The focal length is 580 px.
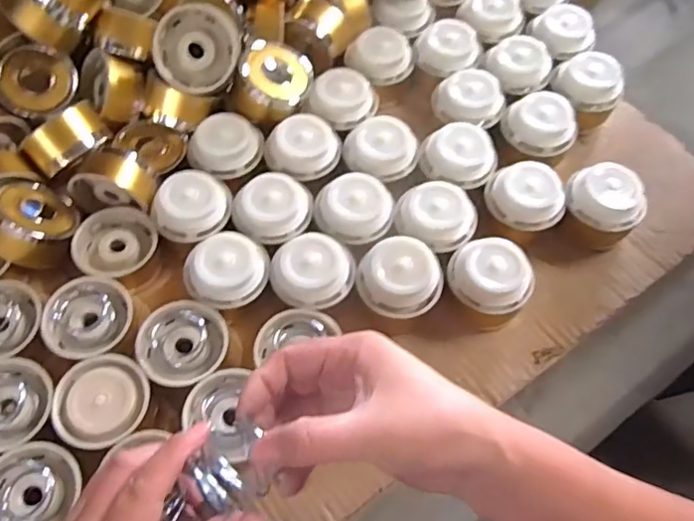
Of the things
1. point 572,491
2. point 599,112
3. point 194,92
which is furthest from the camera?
point 599,112

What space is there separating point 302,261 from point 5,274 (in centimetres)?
24.2

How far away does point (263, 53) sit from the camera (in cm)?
51.4

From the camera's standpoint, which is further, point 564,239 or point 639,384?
point 564,239

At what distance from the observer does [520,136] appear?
53.8 centimetres

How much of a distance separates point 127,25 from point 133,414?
13.62 inches

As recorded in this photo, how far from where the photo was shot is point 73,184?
1.568 feet

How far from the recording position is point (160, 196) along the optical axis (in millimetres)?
475

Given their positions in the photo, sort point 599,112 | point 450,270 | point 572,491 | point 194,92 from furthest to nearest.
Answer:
point 599,112 > point 194,92 > point 450,270 > point 572,491

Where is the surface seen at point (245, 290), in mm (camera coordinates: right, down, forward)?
(-79, 25, 446)

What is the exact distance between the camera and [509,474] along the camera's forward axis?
284 mm

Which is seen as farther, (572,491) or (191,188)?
(191,188)

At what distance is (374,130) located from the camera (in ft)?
1.676

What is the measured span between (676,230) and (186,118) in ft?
1.483

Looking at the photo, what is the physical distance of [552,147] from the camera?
539mm

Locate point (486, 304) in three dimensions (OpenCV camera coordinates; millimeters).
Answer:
(108, 36, 456)

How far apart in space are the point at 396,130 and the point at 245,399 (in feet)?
0.973

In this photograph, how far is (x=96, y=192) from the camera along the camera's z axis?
0.489m

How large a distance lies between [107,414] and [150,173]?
0.205 m

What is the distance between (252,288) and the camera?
17.65 inches

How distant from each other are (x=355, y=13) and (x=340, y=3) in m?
0.018

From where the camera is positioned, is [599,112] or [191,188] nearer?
[191,188]

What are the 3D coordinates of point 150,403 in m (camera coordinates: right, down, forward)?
(-0.147, 0.107, 0.422)
